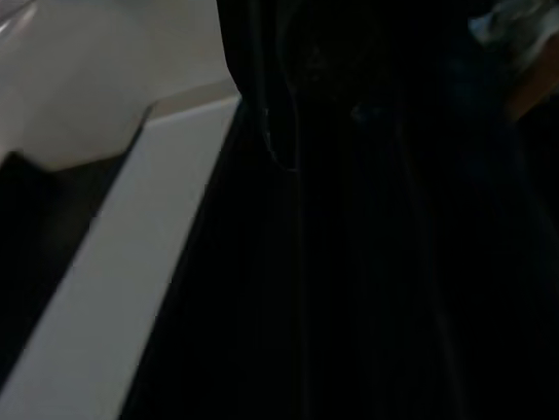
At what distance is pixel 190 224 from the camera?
64.8cm

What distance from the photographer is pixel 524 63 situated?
23.99 inches

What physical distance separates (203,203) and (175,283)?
14.1cm

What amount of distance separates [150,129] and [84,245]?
27.9 cm

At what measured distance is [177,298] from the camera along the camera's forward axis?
0.567 meters

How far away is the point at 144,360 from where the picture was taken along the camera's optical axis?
531 mm

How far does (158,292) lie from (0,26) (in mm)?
708

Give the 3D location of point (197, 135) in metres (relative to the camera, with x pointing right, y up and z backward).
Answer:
(-0.156, 0.144, -0.791)

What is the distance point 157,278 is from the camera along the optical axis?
24.12 inches

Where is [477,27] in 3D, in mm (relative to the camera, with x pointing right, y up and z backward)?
(293, 270, -589)

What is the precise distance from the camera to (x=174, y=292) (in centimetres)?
57.5

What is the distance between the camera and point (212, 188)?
67.2cm

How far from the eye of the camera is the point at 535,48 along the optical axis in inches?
23.23

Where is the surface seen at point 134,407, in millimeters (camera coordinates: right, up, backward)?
(-176, -240, -498)

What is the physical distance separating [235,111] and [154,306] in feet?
1.262

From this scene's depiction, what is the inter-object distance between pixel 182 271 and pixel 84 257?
0.268 meters

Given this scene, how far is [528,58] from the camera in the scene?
0.601 meters

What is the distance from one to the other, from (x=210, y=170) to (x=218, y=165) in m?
0.017
